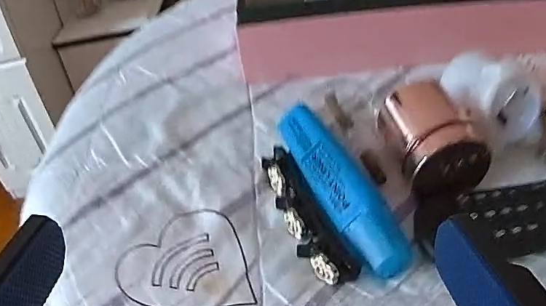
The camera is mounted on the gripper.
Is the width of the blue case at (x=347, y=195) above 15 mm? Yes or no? yes
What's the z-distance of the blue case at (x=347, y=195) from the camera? about 195 mm
